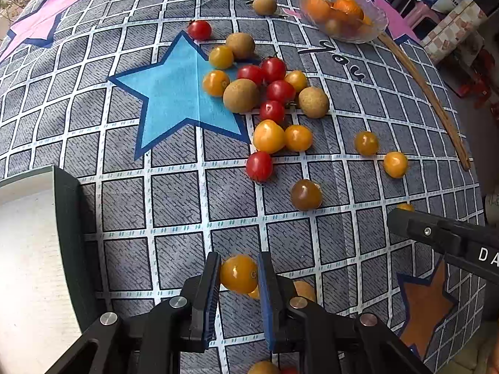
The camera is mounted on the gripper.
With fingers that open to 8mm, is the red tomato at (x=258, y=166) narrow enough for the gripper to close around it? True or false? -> false
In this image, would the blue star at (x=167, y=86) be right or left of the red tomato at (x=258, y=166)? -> left
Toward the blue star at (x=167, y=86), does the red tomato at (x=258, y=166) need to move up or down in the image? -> up
